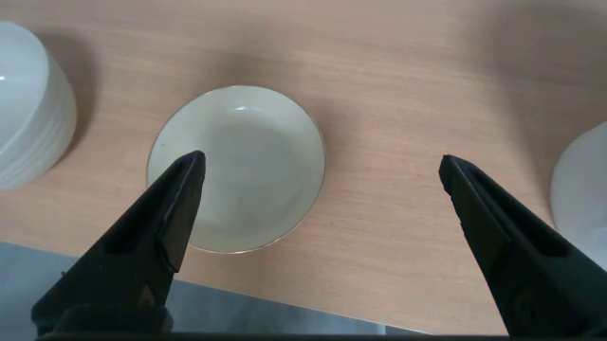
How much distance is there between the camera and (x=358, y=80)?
319 mm

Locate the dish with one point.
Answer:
(237, 170)

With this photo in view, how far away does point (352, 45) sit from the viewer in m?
0.330

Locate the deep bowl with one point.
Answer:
(586,185)

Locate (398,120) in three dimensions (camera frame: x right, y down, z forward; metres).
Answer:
(0.096, -0.048, 0.303)

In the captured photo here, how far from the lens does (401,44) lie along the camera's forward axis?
1.073 ft

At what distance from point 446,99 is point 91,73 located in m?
0.375

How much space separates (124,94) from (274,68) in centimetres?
15.9

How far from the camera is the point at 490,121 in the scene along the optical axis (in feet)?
0.996

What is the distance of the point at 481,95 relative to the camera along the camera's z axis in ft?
1.018

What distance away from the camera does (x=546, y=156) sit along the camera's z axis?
0.292m

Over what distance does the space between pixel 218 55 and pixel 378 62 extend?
0.171 meters

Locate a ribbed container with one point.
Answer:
(27, 104)

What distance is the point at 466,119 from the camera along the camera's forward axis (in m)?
0.304

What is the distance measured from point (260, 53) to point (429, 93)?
18.2 cm

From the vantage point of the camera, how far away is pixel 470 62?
1.046 feet

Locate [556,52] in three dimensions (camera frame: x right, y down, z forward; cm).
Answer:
(26.4, -12.1, 31.5)
